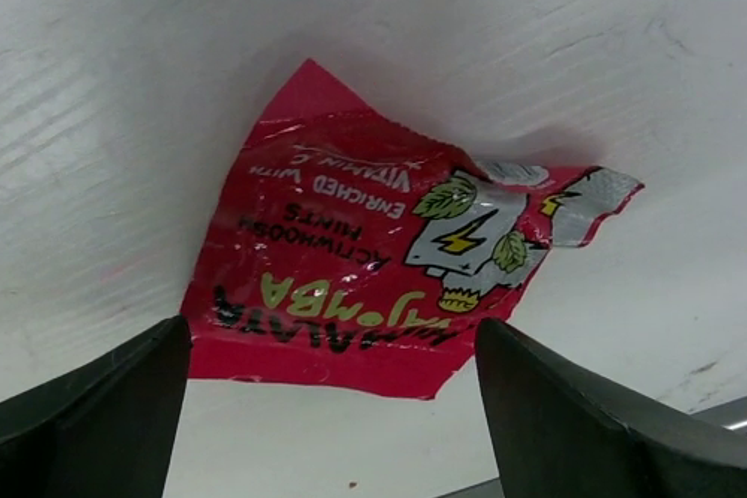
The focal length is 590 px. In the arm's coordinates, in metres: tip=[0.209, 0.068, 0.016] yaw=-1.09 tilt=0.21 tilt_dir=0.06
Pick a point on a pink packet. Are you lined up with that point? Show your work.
Pink packet: pixel (333, 253)
Spot straight below the gripper: (331, 323)
Offset right in the image ~ 0.001 m
Offset up in the image ~ 0.024 m
Image right, in the arm's axes = (cos(yaw), sin(yaw)) = (cos(-1.09), sin(-1.09)) = (0.462, -0.887)
Image up, in the arm's axes = (-sin(yaw), cos(yaw)) = (0.887, 0.462)
Move = offset right * image right + offset up * image up = 0.001 * (0.462, -0.887) + 0.024 * (0.887, 0.462) = (0.022, 0.010) m
New position = tip + move = (0.209, 0.068) + (0.022, 0.010) = (0.231, 0.078) m
Length of the move = sqrt(0.022**2 + 0.010**2) = 0.024 m
Lined up (within 0.02 m)? 0.024 >= 0.02, so no
